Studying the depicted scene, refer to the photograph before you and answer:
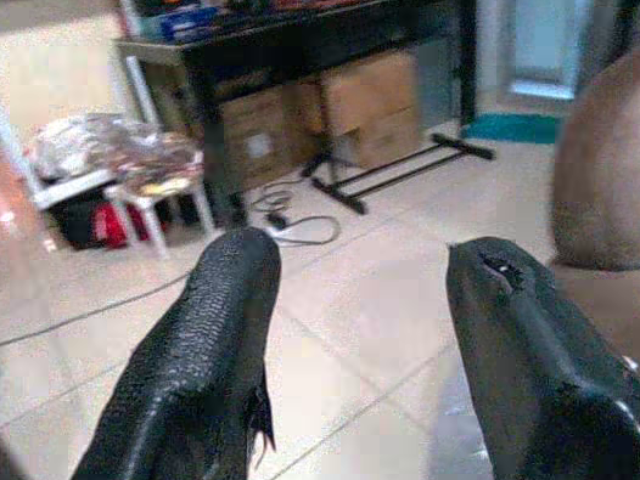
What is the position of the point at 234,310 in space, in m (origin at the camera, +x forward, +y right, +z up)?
(0.070, -0.012, -0.010)

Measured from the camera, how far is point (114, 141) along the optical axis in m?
1.622

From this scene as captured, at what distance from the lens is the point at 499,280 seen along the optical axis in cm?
7.9

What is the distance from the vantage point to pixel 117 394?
0.066m

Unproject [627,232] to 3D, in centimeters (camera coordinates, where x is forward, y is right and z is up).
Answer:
(74.3, 46.8, 1.1)

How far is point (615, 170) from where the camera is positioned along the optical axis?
718 mm

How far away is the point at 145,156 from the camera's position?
158.8cm

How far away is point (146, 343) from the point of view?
2.68 inches

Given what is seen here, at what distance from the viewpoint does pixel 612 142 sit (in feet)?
2.359

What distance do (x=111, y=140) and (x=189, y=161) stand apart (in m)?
0.264

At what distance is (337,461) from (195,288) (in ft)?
3.346

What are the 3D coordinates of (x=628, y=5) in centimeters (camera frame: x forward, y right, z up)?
(106.3, 68.5, 52.1)

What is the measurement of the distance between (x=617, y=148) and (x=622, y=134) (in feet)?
0.078

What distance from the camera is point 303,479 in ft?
3.202

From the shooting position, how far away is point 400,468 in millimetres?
959
